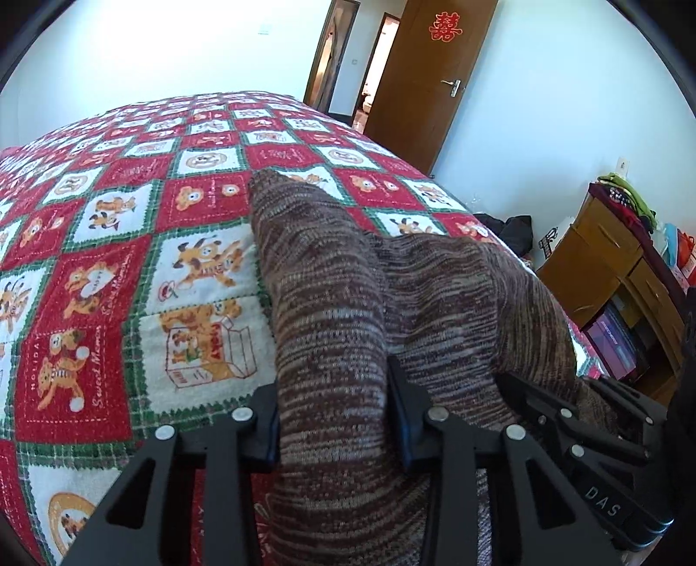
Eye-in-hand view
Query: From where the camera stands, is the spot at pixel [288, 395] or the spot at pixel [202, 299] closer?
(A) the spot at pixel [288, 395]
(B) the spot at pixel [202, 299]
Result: A
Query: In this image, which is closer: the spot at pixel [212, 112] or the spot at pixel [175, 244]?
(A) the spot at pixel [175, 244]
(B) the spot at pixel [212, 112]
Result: A
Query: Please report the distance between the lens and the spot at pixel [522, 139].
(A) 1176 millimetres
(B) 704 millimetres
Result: A
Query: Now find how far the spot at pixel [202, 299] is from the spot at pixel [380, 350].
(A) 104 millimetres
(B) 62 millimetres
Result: A
